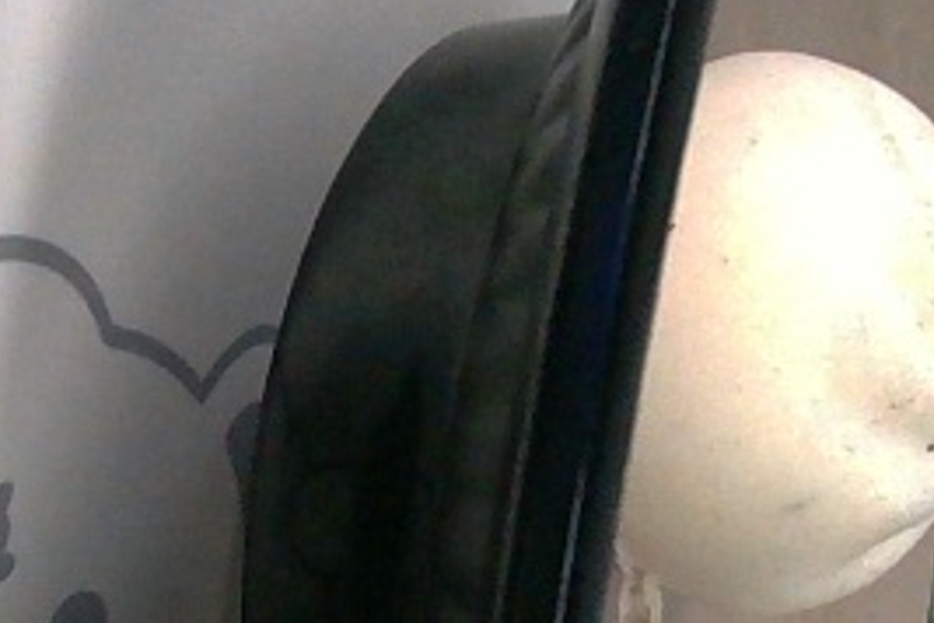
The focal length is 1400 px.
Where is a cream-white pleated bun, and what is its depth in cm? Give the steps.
Location: (830, 351)
Edge pixels: (788, 609), (881, 86)
Size in the image = √((881 - 788)² + (609 - 86)²) = 531 px
Actual size ≈ 5.1 cm
Distance from the camera = focal length · actual size / size in the image = 1400 · 5.1 / 531 = 13.4 cm
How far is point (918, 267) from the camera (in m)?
0.127
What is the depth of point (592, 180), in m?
0.067
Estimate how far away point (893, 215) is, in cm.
12.7
